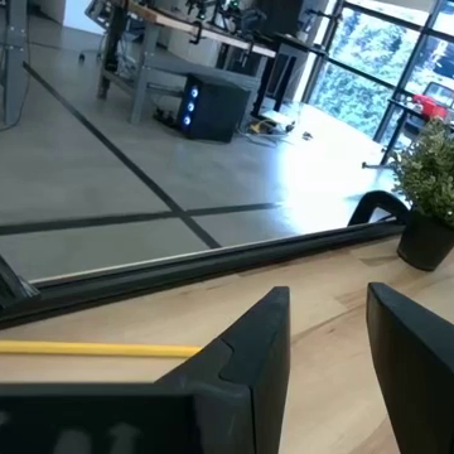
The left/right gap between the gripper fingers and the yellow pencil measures 18 cm to the left.
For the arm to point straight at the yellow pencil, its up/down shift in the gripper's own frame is 10 cm down.
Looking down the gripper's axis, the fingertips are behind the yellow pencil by 12 cm.
